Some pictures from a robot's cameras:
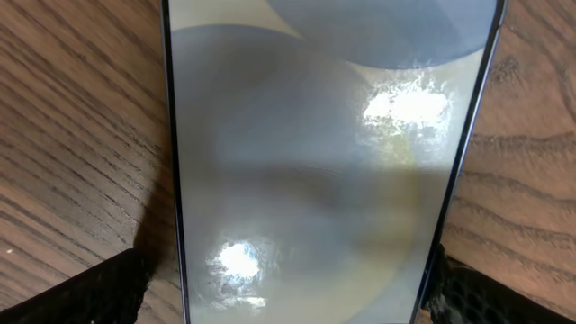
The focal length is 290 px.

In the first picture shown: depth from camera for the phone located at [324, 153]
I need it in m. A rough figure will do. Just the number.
0.08
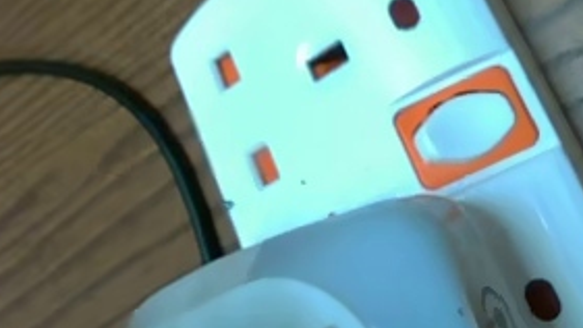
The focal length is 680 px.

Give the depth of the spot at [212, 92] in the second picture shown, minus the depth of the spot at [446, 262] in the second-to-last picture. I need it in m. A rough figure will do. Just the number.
0.06
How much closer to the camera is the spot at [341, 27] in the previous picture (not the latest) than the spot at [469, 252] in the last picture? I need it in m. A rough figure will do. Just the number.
0.02
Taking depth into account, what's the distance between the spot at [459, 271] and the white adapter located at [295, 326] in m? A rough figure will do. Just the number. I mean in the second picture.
0.02
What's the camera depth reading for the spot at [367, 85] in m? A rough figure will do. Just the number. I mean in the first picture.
0.07
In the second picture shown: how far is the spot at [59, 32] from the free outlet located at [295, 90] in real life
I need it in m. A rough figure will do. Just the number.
0.11
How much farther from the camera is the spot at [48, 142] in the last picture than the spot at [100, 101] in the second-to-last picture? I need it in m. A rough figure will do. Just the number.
0.13
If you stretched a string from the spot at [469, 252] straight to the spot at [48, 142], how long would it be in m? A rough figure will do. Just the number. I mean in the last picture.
0.16
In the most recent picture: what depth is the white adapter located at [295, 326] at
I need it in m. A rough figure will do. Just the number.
0.09
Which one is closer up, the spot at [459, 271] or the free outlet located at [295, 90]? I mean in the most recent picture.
spot at [459, 271]
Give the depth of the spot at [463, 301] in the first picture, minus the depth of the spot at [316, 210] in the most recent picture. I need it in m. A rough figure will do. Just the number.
-0.05
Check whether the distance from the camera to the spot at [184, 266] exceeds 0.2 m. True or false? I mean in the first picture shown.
False
